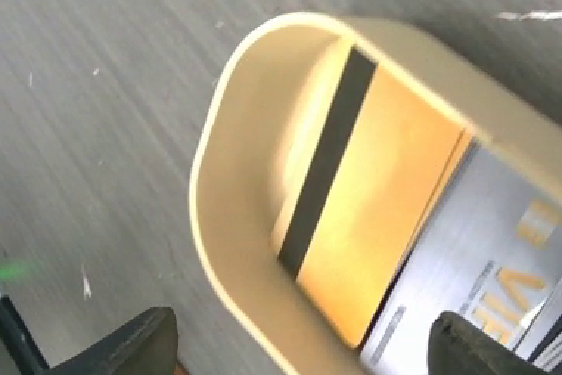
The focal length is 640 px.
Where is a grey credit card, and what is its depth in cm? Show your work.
Location: (499, 244)
Endpoints: (413, 248), (522, 334)
Apparent span = √((522 - 413)² + (334 - 248)²) = 139 px
Real span ≈ 3.8 cm
Distance = focal length · real span / apparent span = 640 · 3.8 / 139 = 17.5 cm
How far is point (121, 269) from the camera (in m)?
0.34
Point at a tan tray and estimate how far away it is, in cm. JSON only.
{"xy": [285, 64], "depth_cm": 19.6}
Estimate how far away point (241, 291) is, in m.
0.22
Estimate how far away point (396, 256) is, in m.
0.19
